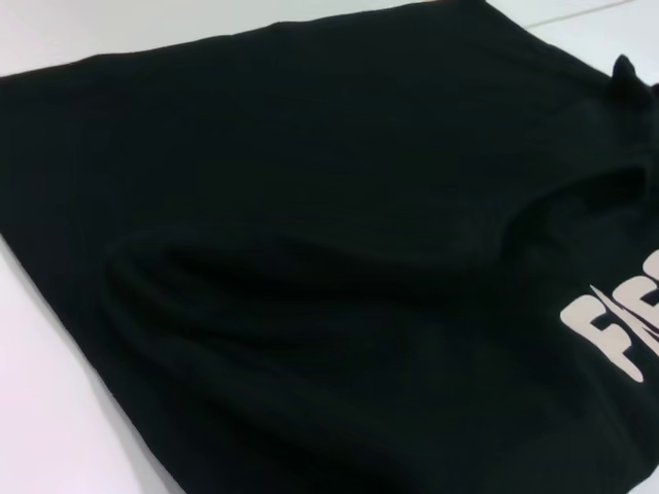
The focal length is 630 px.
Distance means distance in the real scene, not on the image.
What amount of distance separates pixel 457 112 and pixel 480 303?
187 millimetres

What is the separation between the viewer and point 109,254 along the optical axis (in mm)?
328

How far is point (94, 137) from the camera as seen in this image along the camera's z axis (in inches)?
15.83

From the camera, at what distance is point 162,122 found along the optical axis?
1.398 ft

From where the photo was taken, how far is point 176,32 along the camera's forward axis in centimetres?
50.4

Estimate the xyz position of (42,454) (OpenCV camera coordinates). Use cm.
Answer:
(-11.2, 8.2, 25.5)

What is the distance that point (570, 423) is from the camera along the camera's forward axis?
317 mm

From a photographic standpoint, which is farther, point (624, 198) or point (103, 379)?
point (624, 198)

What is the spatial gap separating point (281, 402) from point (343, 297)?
0.080 metres

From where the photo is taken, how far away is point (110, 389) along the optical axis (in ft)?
0.933

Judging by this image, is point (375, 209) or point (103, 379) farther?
point (375, 209)

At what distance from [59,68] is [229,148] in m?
0.133

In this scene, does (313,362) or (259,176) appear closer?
(313,362)

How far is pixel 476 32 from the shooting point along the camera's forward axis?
0.589m

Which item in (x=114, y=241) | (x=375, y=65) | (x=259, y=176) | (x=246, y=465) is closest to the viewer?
(x=246, y=465)

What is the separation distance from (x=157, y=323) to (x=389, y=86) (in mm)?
292

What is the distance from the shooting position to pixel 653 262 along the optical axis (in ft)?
1.380

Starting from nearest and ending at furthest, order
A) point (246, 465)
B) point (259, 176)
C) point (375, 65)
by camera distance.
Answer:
1. point (246, 465)
2. point (259, 176)
3. point (375, 65)

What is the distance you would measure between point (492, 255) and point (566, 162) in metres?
0.128

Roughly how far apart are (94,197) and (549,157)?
0.319m

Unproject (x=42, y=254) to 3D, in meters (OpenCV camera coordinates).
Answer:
(-0.144, 0.002, 0.326)

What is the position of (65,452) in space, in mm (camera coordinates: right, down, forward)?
(-104, 82, 258)

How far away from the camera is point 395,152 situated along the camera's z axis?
0.449 metres
